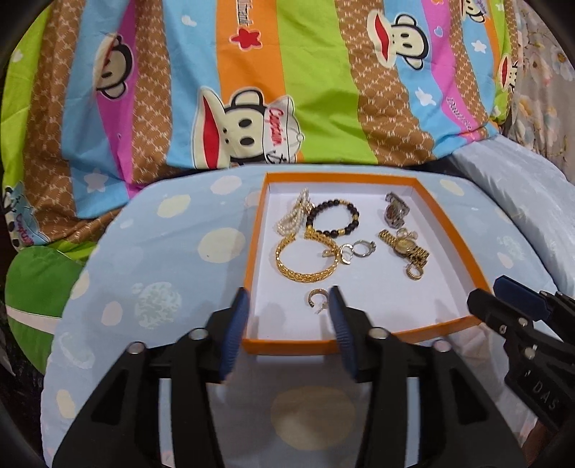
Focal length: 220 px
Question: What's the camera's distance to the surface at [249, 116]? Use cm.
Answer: 36.8 centimetres

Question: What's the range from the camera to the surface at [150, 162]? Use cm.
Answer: 37.5 centimetres

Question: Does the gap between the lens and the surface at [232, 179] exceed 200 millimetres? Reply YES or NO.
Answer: YES

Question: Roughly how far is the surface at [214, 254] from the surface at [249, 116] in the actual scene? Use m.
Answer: 0.286 metres

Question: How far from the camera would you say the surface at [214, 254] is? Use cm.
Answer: 21.3 centimetres

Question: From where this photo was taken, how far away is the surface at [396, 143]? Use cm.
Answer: 38.6 centimetres

